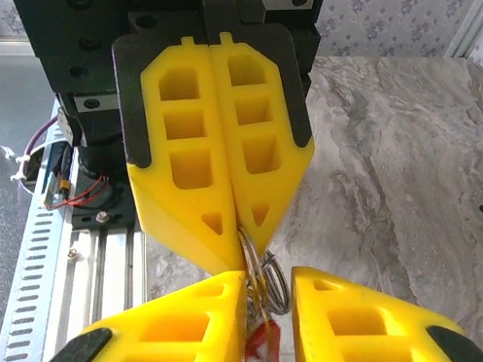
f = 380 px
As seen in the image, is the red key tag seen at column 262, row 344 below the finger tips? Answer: yes
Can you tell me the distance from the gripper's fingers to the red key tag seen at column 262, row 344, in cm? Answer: around 1.7 centimeters
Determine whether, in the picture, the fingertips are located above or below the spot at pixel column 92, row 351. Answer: above
